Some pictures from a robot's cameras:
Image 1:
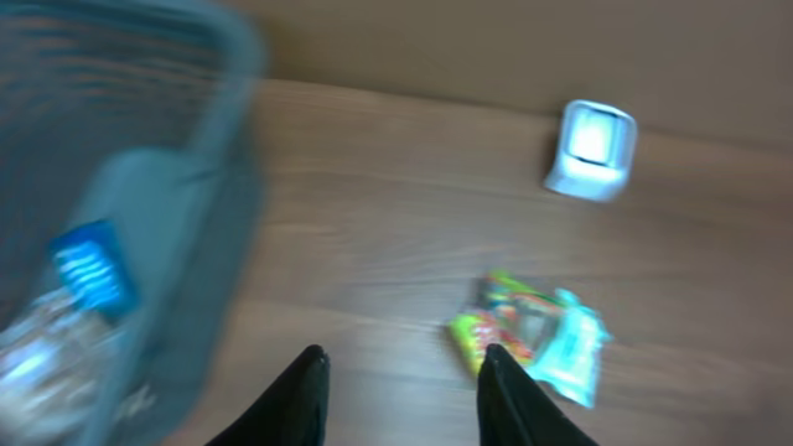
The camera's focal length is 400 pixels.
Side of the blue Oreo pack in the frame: left.
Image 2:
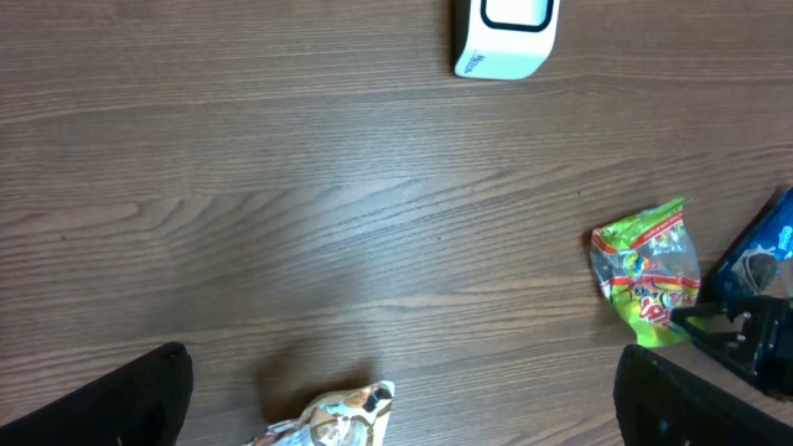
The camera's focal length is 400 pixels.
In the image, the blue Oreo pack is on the right.
